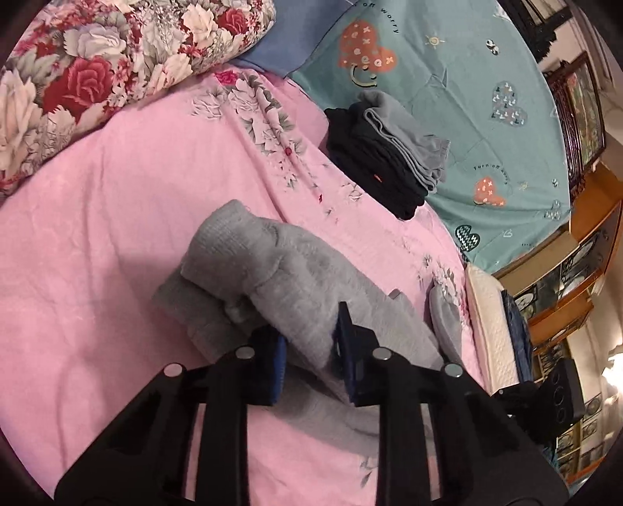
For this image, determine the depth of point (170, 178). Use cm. 20
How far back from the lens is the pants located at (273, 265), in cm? 10
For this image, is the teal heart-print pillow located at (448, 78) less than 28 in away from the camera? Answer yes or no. Yes.
